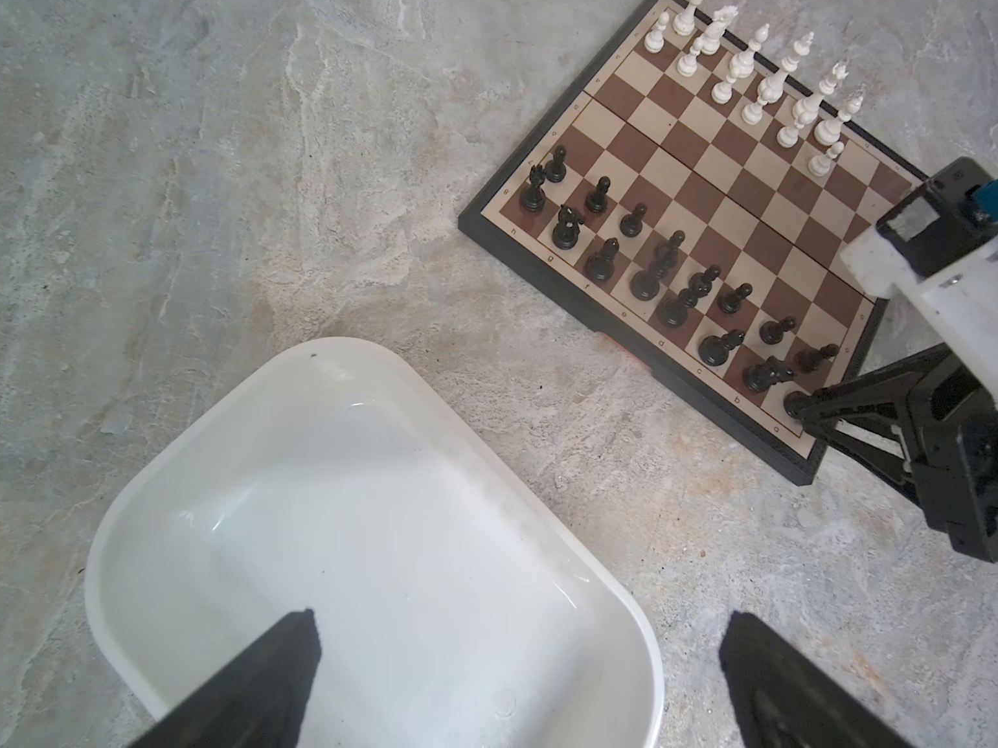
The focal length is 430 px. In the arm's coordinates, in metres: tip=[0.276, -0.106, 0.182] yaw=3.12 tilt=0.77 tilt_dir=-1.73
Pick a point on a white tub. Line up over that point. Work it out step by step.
White tub: pixel (392, 361)
Spot straight below the gripper: (477, 568)
Offset right in the image ≈ -0.049 m
Offset up in the image ≈ 0.096 m
Image right, in the arm's axes = (cos(yaw), sin(yaw)) = (cos(3.12), sin(3.12)) = (-1.000, 0.022)
Image up, in the arm's axes = (-sin(yaw), cos(yaw)) = (-0.022, -1.000)
Move = offset right * image right + offset up * image up = -0.049 * (-1.000, 0.022) + 0.096 * (-0.022, -1.000) = (0.047, -0.097) m
New position = tip + move = (0.276, -0.106) + (0.047, -0.097) = (0.323, -0.203) m
Distance to move = sqrt(0.047^2 + (-0.097)^2) = 0.108 m
Already lined up (within 0.02 m)? 0.108 >= 0.02, so no
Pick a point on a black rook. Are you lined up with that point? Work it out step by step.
Black rook: pixel (793, 402)
Spot straight below the gripper: (477, 568)
Offset right in the image ≈ 0.209 m
Offset up in the image ≈ 0.096 m
Image right, in the arm's axes = (cos(yaw), sin(yaw)) = (cos(3.12), sin(3.12)) = (-1.000, 0.022)
Image up, in the arm's axes = (-sin(yaw), cos(yaw)) = (-0.022, -1.000)
Move = offset right * image right + offset up * image up = 0.209 * (-1.000, 0.022) + 0.096 * (-0.022, -1.000) = (-0.211, -0.091) m
New position = tip + move = (0.276, -0.106) + (-0.211, -0.091) = (0.065, -0.197) m
Distance to move = sqrt((-0.211)^2 + (-0.091)^2) = 0.230 m
Lined up (within 0.02 m)? 0.230 >= 0.02, so no
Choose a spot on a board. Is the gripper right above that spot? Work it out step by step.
Board: pixel (727, 193)
Spot straight below the gripper: (477, 568)
Offset right in the image ≈ 0.187 m
Offset up in the image ≈ 0.253 m
Image right, in the arm's axes = (cos(yaw), sin(yaw)) = (cos(3.12), sin(3.12)) = (-1.000, 0.022)
Image up, in the arm's axes = (-sin(yaw), cos(yaw)) = (-0.022, -1.000)
Move = offset right * image right + offset up * image up = 0.187 * (-1.000, 0.022) + 0.253 * (-0.022, -1.000) = (-0.193, -0.249) m
New position = tip + move = (0.276, -0.106) + (-0.193, -0.249) = (0.083, -0.355) m
Distance to move = sqrt((-0.193)^2 + (-0.249)^2) = 0.315 m
Lined up (within 0.02 m)? 0.315 >= 0.02, so no
